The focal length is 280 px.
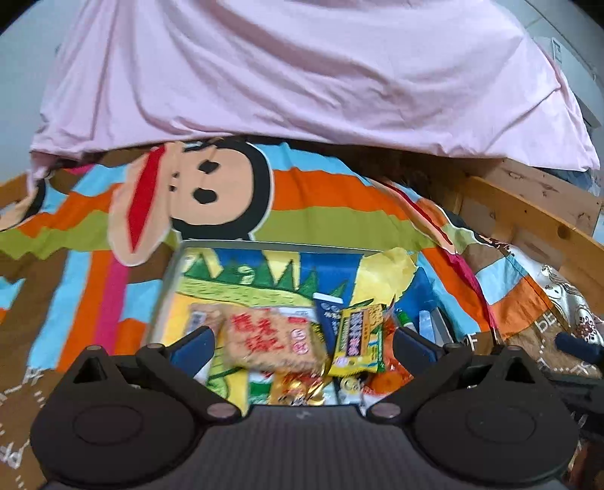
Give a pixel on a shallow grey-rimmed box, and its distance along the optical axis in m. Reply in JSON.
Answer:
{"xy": [171, 279], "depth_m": 0.346}

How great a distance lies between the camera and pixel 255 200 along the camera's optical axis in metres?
0.458

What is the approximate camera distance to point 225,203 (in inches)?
17.59

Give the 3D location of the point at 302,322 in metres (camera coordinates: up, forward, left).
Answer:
(-0.069, 0.314, 0.002)

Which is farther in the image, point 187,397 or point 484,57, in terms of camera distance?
point 484,57

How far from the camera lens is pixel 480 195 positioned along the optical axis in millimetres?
541

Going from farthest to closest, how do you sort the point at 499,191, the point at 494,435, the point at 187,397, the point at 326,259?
the point at 499,191 > the point at 326,259 > the point at 187,397 > the point at 494,435

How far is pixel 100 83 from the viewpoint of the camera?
0.482 m

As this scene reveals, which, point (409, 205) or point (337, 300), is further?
point (409, 205)

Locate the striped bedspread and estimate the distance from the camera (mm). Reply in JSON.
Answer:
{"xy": [325, 188], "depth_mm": 484}

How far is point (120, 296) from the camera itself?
0.995 feet

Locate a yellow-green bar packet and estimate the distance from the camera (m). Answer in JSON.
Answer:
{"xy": [359, 339], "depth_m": 0.292}

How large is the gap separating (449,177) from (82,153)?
0.945m

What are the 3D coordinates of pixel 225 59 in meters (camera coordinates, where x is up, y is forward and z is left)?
(0.463, 0.497, 0.180)

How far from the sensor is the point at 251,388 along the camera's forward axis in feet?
0.893

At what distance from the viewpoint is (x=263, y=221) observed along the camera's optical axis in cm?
44.3

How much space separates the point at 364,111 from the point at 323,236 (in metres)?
0.286

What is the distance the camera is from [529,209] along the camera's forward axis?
402 millimetres

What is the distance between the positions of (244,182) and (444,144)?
1.385 feet

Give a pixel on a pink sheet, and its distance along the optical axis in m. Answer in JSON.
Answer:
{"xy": [302, 75], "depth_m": 0.488}

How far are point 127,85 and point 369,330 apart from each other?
0.776 meters
